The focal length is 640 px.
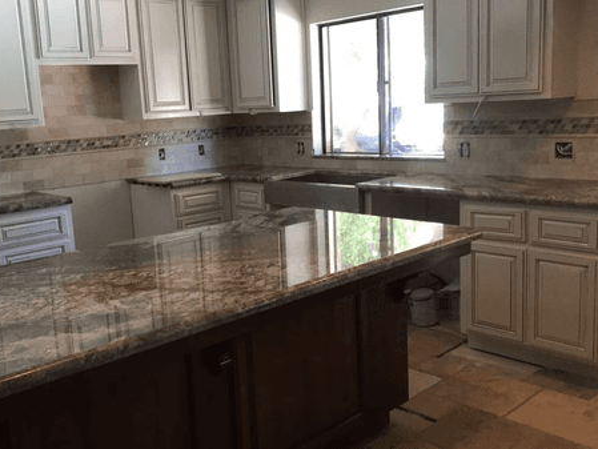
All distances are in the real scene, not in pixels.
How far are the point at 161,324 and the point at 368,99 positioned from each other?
363 cm

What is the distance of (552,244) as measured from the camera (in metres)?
3.30

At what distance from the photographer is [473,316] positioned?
3694 millimetres

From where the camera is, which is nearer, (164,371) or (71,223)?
(164,371)

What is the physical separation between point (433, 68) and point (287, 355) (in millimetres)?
2368

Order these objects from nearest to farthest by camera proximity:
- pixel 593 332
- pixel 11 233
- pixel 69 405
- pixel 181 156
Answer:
pixel 69 405 < pixel 593 332 < pixel 11 233 < pixel 181 156

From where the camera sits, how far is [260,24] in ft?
16.2

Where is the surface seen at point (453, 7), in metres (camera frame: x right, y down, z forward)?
(0.89, -1.26, 3.77)

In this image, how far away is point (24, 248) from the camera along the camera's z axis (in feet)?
13.0

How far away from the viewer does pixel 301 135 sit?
17.5 ft

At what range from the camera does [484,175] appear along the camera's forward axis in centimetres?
420

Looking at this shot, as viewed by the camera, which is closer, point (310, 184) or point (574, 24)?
point (574, 24)

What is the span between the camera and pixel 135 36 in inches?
182

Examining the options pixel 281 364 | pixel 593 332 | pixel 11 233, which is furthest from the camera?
pixel 11 233

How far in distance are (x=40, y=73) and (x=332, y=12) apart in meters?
2.19

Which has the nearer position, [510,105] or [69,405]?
[69,405]

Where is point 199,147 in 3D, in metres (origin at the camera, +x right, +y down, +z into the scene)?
(-0.88, -0.68, 5.60)

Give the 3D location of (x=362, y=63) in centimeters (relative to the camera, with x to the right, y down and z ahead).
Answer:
(48, -122, 489)

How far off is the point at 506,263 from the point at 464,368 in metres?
0.62

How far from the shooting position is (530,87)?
352 cm

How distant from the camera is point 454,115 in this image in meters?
4.29

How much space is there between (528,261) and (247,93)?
2.70 meters

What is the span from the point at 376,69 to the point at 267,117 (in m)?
1.24
